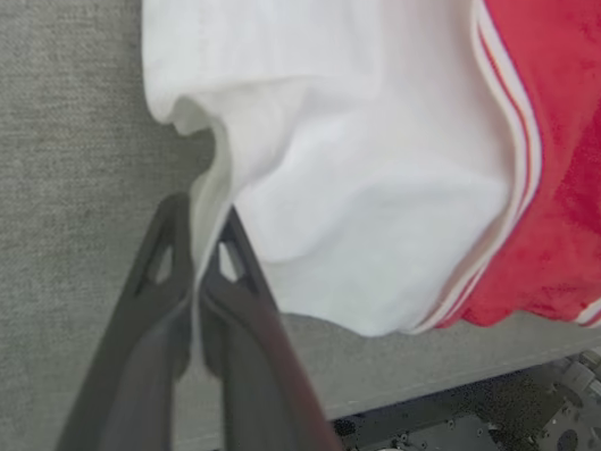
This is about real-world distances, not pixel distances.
Q1. If I drew a straight line from point (x=161, y=55) to point (x=195, y=144), how long would it be? No need to be exact.
A1. 0.03m

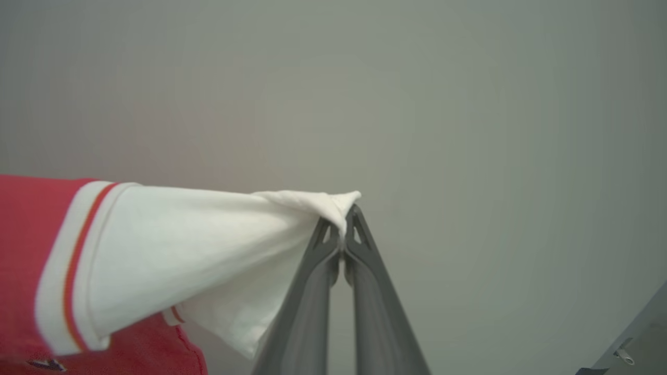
Q2. If I drew a straight line from point (x=403, y=200) to point (x=436, y=351), how long would it be? No need to be exact.
A2. 0.23m

